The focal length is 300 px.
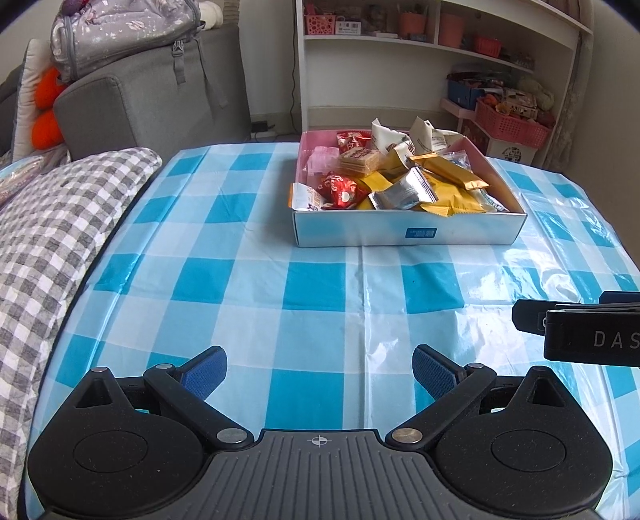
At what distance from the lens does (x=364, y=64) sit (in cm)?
102.8

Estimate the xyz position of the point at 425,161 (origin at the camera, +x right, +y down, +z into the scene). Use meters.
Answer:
(0.122, -0.134, 0.314)

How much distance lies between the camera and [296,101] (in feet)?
3.563

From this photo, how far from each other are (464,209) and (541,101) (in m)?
1.032

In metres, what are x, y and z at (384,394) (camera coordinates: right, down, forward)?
(0.047, 0.088, 0.207)

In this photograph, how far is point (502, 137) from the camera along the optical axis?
877 mm

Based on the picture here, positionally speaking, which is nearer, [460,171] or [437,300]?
[437,300]

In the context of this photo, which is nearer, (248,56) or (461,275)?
(461,275)

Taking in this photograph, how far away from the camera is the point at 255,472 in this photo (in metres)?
0.049

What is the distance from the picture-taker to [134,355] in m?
0.224

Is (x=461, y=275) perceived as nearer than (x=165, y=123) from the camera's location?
Yes

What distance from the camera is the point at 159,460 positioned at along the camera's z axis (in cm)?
4.7

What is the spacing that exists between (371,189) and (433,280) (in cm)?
10.7

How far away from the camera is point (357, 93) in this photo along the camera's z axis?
1.139 m

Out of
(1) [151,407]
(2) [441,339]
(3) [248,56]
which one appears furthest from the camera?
(3) [248,56]

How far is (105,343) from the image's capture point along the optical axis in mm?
228

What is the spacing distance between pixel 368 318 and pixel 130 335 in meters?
0.221

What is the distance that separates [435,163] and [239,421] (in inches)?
12.66

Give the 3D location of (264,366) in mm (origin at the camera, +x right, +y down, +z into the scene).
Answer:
(-44, 70, 225)

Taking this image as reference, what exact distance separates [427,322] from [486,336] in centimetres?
5.7

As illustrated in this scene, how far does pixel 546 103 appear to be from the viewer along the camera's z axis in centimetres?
74.2

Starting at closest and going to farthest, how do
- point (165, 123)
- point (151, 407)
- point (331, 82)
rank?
1. point (151, 407)
2. point (165, 123)
3. point (331, 82)

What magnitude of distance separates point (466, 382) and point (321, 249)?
9.27 inches
